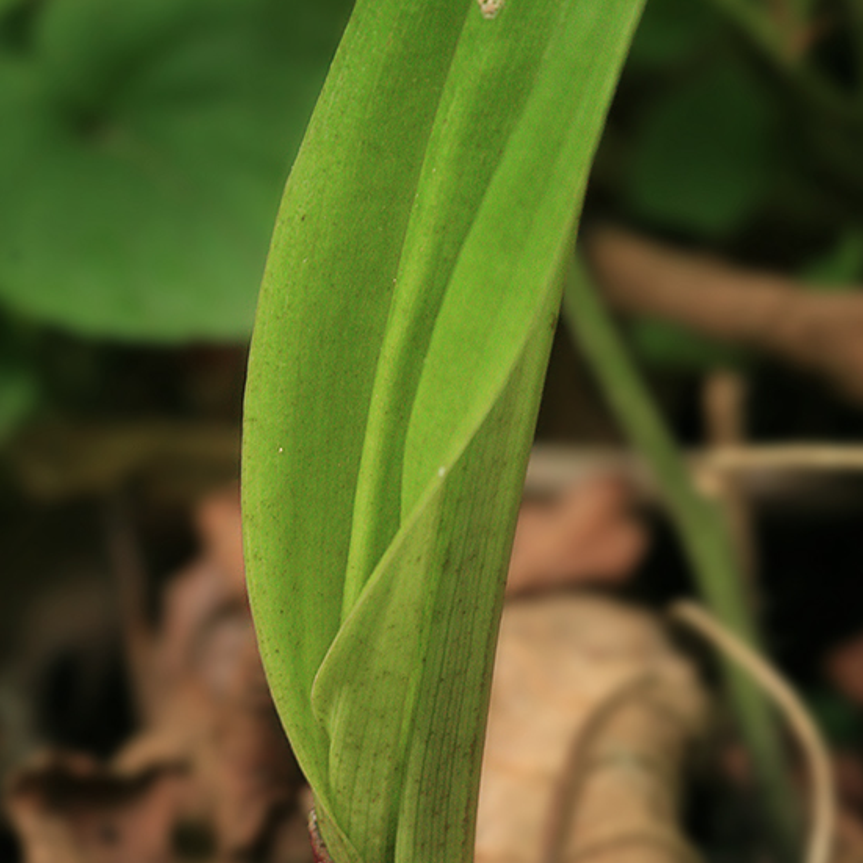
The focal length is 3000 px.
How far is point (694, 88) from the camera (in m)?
0.426
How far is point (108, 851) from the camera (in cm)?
35.3
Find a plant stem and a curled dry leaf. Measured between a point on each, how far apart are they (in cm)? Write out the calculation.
Plant stem: pixel (691, 533), depth: about 35.8 cm
Curled dry leaf: pixel (611, 824), depth: about 33.1 cm
Offset in the image plane: about 3.3 cm
Depth offset = 35.8 - 33.1 = 2.7 cm
Straight-line distance = sqrt(offset in the image plane^2 + depth offset^2) = sqrt(3.3^2 + 2.7^2) = 4.3 cm
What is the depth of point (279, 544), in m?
0.237
